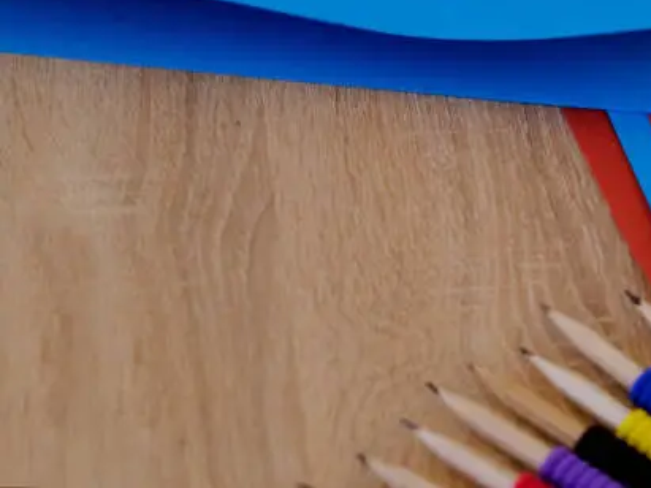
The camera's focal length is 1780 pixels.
The wooden pencil shaft located at column 498, row 430 measures 0.7 cm across.
